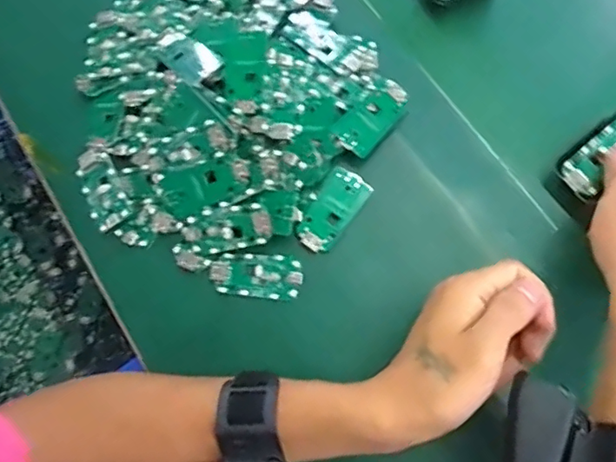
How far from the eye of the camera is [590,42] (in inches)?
36.10

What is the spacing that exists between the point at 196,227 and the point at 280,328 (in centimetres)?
9.4

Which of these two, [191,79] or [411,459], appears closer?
[411,459]

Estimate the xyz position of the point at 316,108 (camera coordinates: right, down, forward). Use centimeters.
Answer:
(0.7, -9.1, 40.3)

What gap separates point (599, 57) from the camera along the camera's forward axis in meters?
0.924

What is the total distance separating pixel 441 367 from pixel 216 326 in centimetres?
17.2

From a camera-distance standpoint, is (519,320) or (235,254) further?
(235,254)

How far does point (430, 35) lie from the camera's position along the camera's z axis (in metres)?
0.472

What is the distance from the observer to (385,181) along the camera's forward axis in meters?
0.405

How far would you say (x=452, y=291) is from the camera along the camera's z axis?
12.24 inches

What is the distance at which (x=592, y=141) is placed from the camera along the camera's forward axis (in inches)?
15.12

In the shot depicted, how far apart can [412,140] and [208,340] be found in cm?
21.2

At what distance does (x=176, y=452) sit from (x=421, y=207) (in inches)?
8.96

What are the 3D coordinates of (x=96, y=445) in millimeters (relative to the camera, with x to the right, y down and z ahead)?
(-125, 127, 337)

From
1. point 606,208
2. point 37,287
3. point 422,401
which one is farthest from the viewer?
point 37,287

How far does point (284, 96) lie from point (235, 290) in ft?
0.479

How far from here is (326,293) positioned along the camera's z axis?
39.0 cm

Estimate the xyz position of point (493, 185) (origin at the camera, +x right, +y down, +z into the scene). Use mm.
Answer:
(138, -34, 398)

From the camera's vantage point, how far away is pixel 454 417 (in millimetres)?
295

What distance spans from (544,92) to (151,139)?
819 mm

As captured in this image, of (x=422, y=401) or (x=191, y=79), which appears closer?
(x=422, y=401)

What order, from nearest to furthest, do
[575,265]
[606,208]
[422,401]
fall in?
[422,401], [606,208], [575,265]

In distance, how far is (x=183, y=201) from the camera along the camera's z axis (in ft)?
1.307
